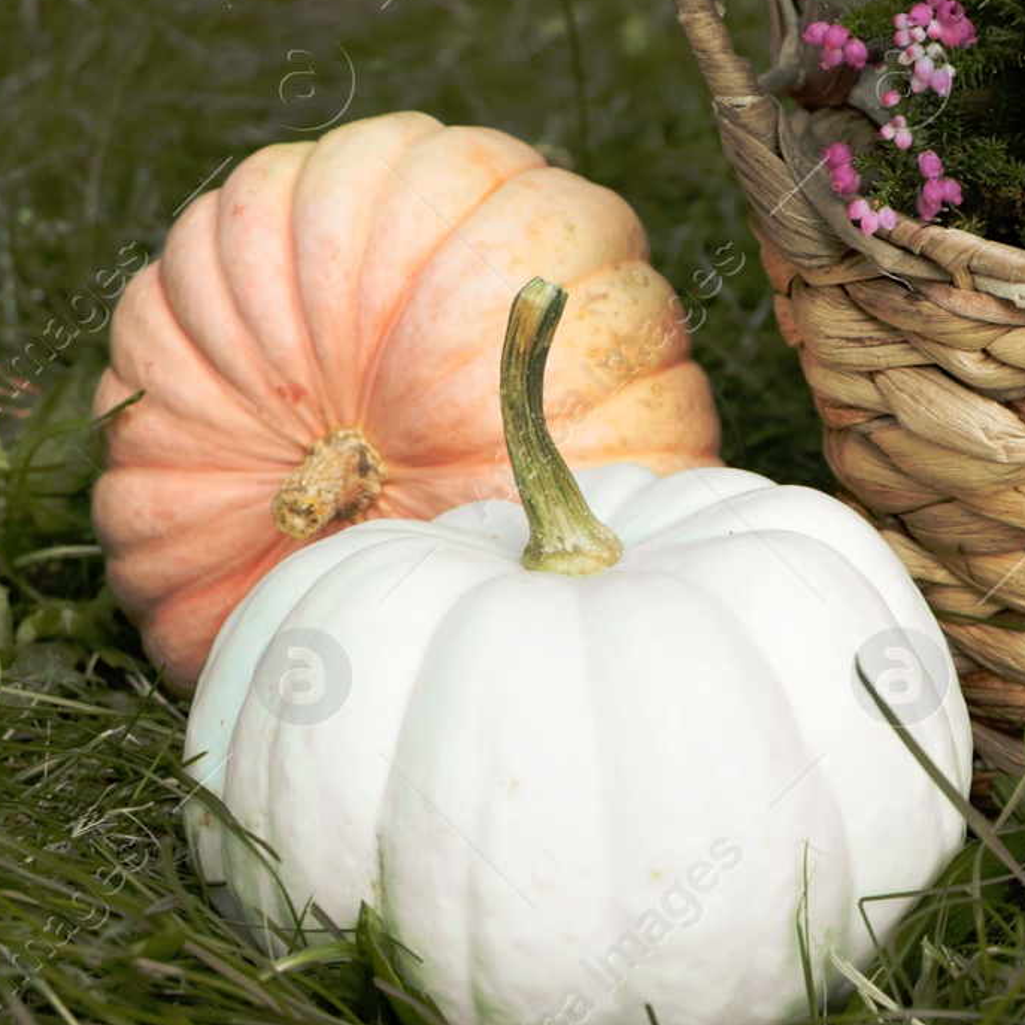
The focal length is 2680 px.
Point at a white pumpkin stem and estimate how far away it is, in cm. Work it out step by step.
Position in the image: (537, 448)
Opposite edges: (519, 288), (567, 573)
Size in pixels = √((567 − 519)² + (573 − 288)²) = 289 px
Physical size ≈ 6.2 cm
Depth = focal length × physical size ÷ size in pixels = 2680 × 6.2 ÷ 289 = 57.5 cm
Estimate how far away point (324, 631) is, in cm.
55.8
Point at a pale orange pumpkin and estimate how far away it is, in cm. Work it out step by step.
Position in the image: (367, 358)
Opposite edges: (96, 496), (639, 224)
Size in pixels = √((639 − 96)² + (496 − 224)²) = 607 px
Physical size ≈ 15.3 cm
Depth = focal length × physical size ÷ size in pixels = 2680 × 15.3 ÷ 607 = 67.6 cm
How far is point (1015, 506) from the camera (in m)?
0.593
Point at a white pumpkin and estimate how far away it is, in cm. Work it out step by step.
Position in the image: (590, 746)
Opposite edges: (188, 740), (969, 754)
Size in pixels = √((969 − 188)² + (754 − 740)²) = 781 px
Physical size ≈ 15.8 cm
Depth = focal length × physical size ÷ size in pixels = 2680 × 15.8 ÷ 781 = 54.2 cm
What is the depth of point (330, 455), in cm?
66.8
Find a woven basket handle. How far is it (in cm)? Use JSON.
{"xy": [737, 76], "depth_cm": 61.7}
